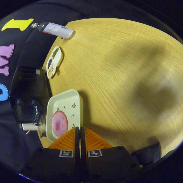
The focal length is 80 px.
How far from the black toaster oven at pixel [28, 89] is the spot at pixel [72, 48]?
roughly 0.256 m
depth from camera for the pale handle at pixel [30, 126]
roughly 0.465 m
Taking the wooden table at pixel [130, 76] as the reference, how far behind it is the spot at pixel [50, 110] in depth?
roughly 0.110 m
